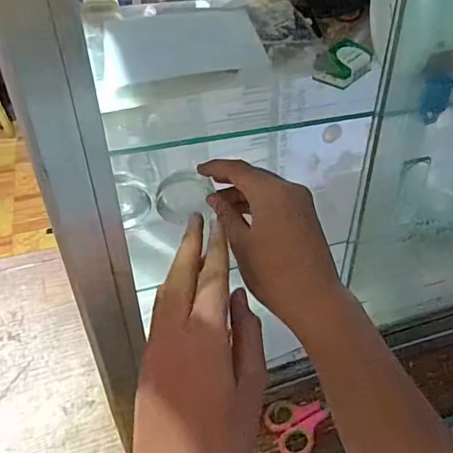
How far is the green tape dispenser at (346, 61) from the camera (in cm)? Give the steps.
Opposite edges: (313, 64), (372, 64)
True size ≈ 4.9 cm
Size in the image = 372 − 313 = 59 px
Focal length ≈ 480 px
Depth = focal length × true size / size in the image = 480 × 4.9 / 59 = 39.9 cm
